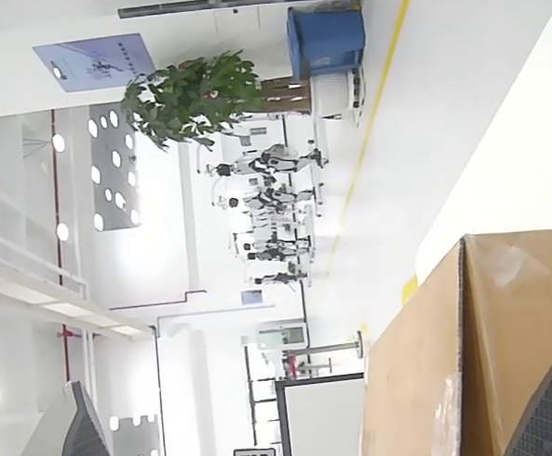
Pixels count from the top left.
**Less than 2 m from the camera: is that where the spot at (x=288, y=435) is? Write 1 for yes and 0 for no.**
1

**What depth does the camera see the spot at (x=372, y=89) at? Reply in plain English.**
3.68 m, roughly.

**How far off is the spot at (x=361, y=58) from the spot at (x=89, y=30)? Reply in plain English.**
Just about 2.03 m.

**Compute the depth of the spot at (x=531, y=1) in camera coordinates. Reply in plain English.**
Approximately 1.51 m.

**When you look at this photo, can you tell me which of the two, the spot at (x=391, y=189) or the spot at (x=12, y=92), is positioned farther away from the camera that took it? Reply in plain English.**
The spot at (x=12, y=92) is deeper.

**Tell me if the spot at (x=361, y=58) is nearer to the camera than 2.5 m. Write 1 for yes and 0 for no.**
0

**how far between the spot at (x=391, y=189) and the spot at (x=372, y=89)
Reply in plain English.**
It comes to 0.92 m.

